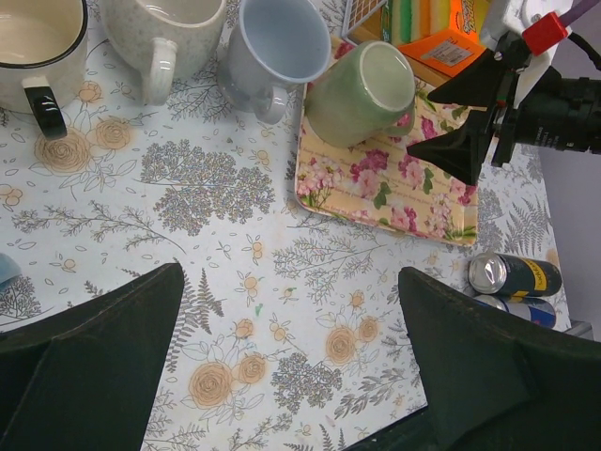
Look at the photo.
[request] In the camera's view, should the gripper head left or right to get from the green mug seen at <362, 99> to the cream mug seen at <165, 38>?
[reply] left
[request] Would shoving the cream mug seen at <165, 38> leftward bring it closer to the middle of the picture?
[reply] no
